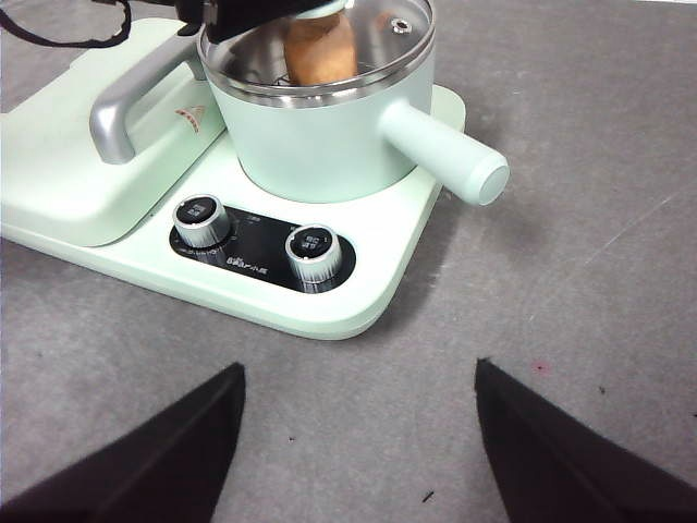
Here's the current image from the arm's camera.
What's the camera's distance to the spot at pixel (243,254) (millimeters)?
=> Somewhere near 327 mm.
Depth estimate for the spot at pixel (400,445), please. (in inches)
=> It's about 11.5 in away.
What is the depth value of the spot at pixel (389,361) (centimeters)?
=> About 32.9 cm.
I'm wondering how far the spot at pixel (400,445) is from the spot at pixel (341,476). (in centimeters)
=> Close to 3.9 cm.
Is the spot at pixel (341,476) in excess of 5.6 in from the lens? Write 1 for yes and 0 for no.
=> 1
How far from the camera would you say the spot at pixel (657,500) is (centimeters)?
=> 6.7 cm, roughly.
